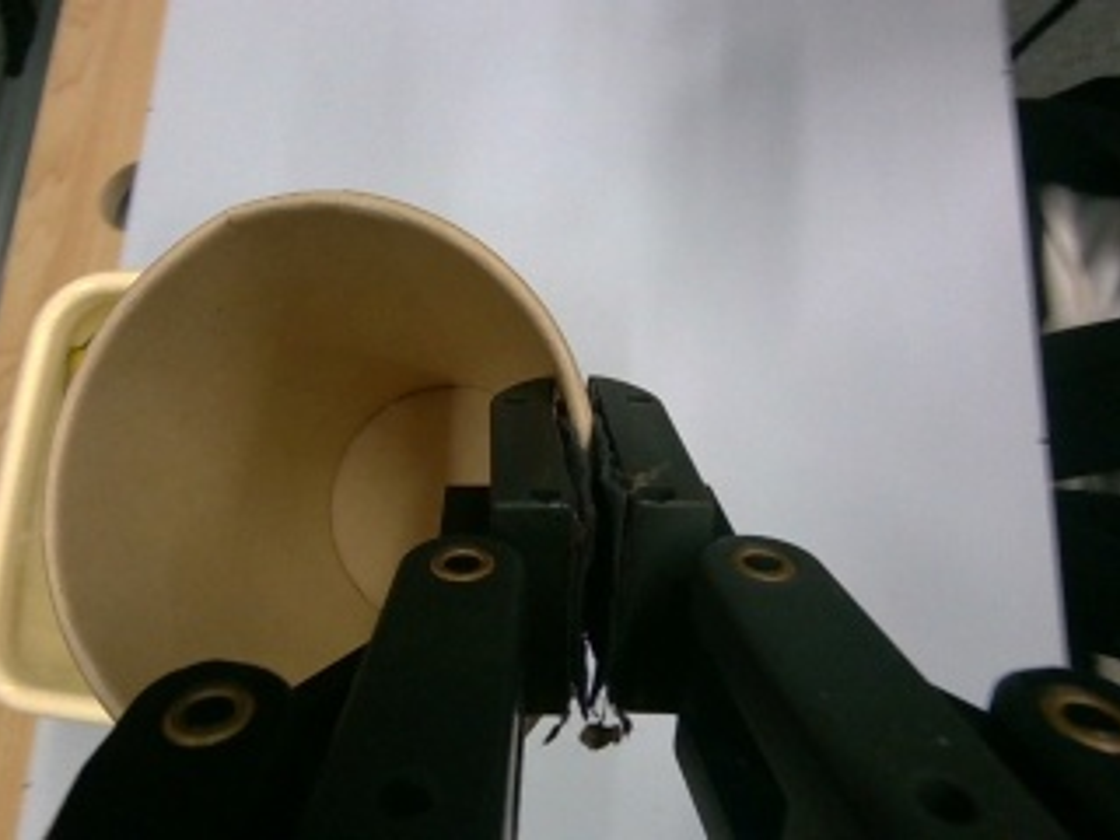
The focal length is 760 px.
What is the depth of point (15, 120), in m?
1.358
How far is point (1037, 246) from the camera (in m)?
0.413
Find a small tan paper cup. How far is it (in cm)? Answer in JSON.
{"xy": [309, 348], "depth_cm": 15.3}
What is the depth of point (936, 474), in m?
0.363
